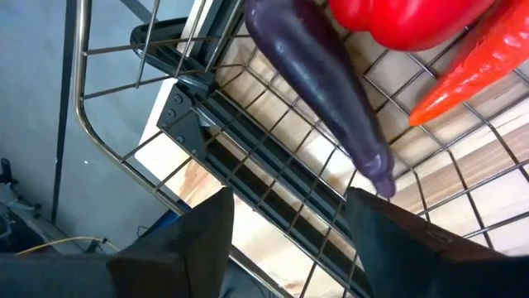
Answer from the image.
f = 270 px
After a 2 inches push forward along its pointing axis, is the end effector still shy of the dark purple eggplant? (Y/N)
Y.
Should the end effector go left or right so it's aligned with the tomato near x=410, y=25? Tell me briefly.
I'd say right.
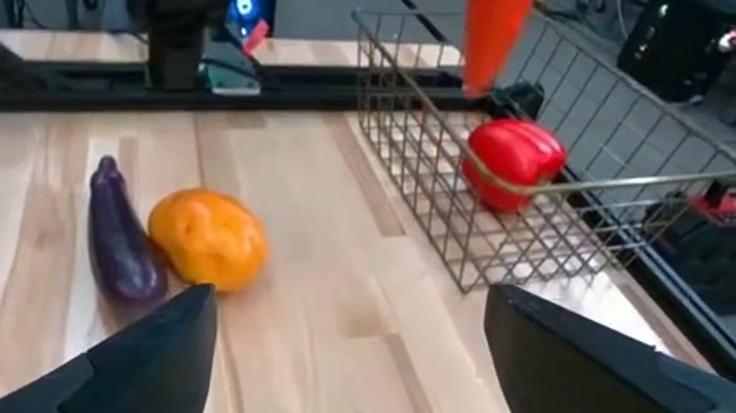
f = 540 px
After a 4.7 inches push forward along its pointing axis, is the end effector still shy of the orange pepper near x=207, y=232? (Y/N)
Y.
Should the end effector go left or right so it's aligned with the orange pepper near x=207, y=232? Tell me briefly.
I'd say left.
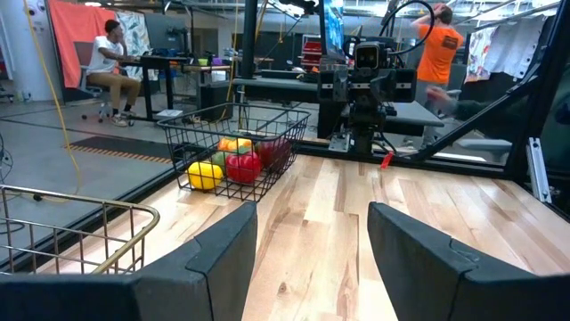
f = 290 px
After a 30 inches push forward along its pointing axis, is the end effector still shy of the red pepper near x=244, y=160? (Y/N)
N.
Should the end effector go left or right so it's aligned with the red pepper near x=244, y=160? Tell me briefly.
I'd say left.
